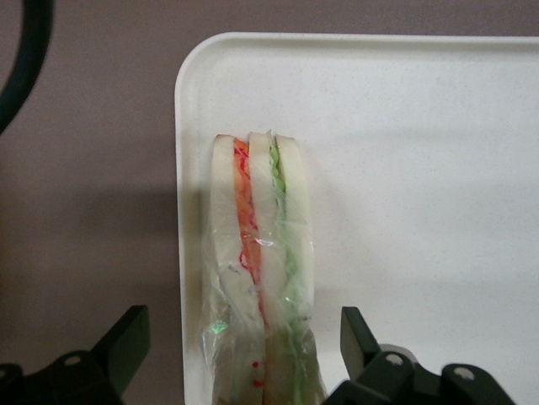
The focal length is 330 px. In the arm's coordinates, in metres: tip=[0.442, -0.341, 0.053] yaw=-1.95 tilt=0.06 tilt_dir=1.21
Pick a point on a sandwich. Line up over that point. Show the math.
Sandwich: at (260, 269)
Where the gripper would land: (247, 311)
Gap right in the picture ≈ 0.008 m
Gap up in the picture ≈ 0.028 m
Picture right, in the arm's axes = (cos(yaw), sin(yaw)) = (cos(-1.95), sin(-1.95)) = (-0.370, -0.929)
Picture up, in the arm's axes = (-sin(yaw), cos(yaw)) = (0.929, -0.370)
Move = gap right × picture right + gap up × picture up = 0.008 × (-0.370, -0.929) + 0.028 × (0.929, -0.370) = (0.023, -0.018) m
New position = tip + move = (0.442, -0.341) + (0.023, -0.018) = (0.465, -0.359) m
Length of the move = √(0.023² + (-0.018)²) = 0.029 m
Already lined up (within 0.02 m)? 0.029 ≥ 0.02, so no
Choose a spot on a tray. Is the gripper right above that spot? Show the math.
Tray: at (403, 153)
Where the gripper would land: (247, 311)
Gap right in the picture ≈ 0.089 m
Gap up in the picture ≈ 0.079 m
Picture right, in the arm's axes = (cos(yaw), sin(yaw)) = (cos(-1.95), sin(-1.95)) = (-0.370, -0.929)
Picture up, in the arm's axes = (-sin(yaw), cos(yaw)) = (0.929, -0.370)
Move = gap right × picture right + gap up × picture up = 0.089 × (-0.370, -0.929) + 0.079 × (0.929, -0.370) = (0.040, -0.112) m
New position = tip + move = (0.442, -0.341) + (0.040, -0.112) = (0.482, -0.453) m
Length of the move = √(0.040² + (-0.112)²) = 0.119 m
Lined up (within 0.02 m)? 0.119 ≥ 0.02, so no
